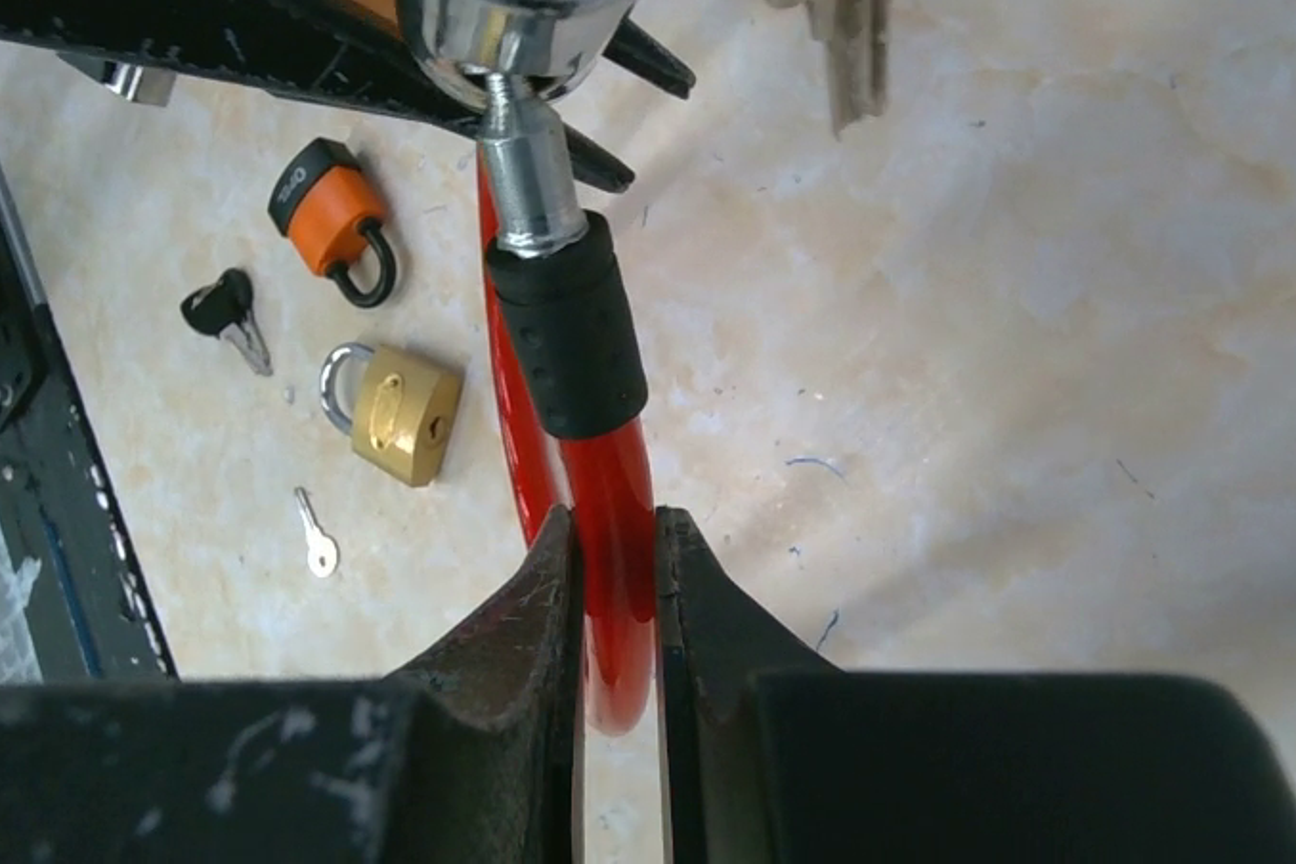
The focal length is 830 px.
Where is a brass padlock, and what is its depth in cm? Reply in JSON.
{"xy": [400, 423], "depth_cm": 32.5}
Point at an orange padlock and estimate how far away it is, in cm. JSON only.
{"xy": [325, 205], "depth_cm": 34.6}
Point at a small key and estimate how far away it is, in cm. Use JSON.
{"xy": [320, 547], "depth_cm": 37.8}
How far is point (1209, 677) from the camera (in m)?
0.202
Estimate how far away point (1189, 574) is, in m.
0.204
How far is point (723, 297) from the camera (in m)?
0.272
